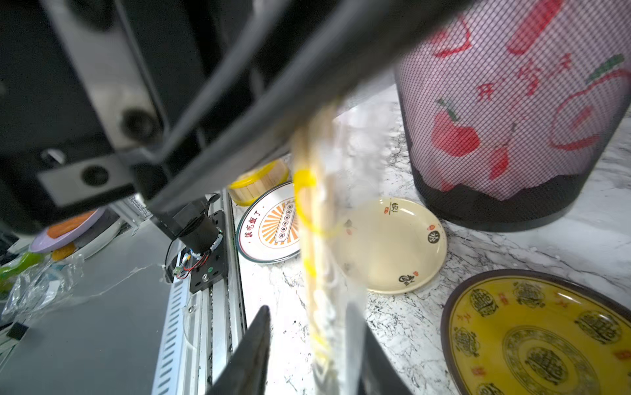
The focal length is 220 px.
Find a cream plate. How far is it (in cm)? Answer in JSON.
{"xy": [395, 239], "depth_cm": 32.3}
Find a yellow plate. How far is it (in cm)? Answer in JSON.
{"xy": [535, 335], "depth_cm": 19.9}
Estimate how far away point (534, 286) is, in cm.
21.9
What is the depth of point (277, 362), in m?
0.266
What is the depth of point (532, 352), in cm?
19.3
